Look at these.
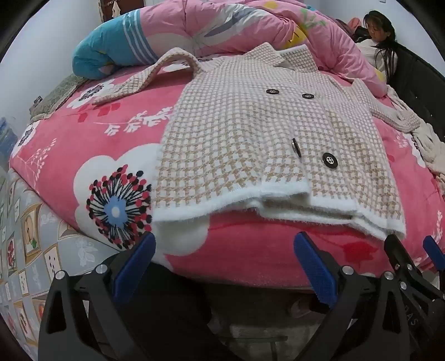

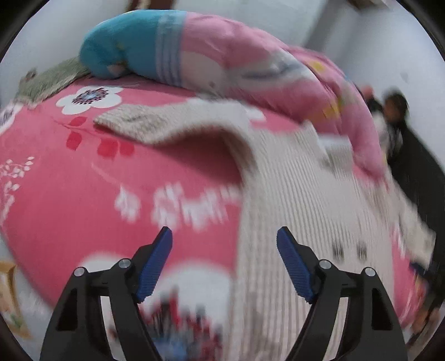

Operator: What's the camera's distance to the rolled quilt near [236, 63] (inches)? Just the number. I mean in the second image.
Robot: 18
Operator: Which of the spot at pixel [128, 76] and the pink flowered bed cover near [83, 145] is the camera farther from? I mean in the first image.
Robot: spot at pixel [128, 76]
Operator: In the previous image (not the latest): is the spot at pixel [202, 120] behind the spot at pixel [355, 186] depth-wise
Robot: yes
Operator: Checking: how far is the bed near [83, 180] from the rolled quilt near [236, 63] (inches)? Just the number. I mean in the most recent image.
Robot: 21
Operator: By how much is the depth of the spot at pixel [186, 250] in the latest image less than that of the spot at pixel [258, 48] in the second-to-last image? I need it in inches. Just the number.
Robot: 10
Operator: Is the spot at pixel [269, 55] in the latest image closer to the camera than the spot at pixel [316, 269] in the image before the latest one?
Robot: no
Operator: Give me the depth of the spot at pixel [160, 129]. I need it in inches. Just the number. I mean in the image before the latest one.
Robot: 10
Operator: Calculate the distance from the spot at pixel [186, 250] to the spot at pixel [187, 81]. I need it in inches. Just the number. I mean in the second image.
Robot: 21
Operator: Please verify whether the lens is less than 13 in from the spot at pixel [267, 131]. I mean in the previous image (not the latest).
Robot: yes
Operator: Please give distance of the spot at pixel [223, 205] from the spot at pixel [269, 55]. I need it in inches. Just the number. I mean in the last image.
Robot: 20
